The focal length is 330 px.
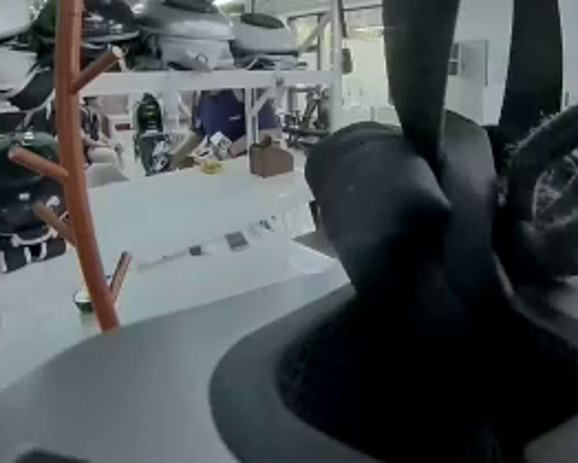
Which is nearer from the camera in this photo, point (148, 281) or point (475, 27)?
point (148, 281)

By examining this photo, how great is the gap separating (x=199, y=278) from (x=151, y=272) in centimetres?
23.7

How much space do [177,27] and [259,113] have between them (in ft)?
2.724

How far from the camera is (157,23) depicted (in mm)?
969

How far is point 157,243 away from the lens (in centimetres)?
105.5

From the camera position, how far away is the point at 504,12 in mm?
2674

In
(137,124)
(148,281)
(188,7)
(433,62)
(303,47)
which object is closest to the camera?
(433,62)

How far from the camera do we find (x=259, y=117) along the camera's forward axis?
1.775 meters

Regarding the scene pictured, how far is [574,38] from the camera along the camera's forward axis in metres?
2.363

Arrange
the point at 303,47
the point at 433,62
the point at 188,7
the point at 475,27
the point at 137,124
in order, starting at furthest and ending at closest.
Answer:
the point at 137,124
the point at 475,27
the point at 303,47
the point at 188,7
the point at 433,62

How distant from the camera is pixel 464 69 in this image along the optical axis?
3.225m

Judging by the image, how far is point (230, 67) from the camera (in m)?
1.040

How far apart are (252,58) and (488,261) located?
1.221m

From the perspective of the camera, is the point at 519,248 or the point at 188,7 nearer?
the point at 519,248

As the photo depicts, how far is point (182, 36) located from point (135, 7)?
0.982ft

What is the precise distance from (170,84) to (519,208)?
38.01 inches

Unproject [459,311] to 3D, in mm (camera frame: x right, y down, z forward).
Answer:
(42, 23, 83)

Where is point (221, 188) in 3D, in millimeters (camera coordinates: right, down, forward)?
(-267, -160, 1408)

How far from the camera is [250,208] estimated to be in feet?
3.949

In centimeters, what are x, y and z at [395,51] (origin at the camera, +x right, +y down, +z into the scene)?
(2.6, -4.7, 7.6)

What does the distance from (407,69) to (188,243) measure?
108.8 centimetres

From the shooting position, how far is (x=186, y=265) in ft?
5.624

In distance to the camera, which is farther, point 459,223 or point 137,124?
point 137,124
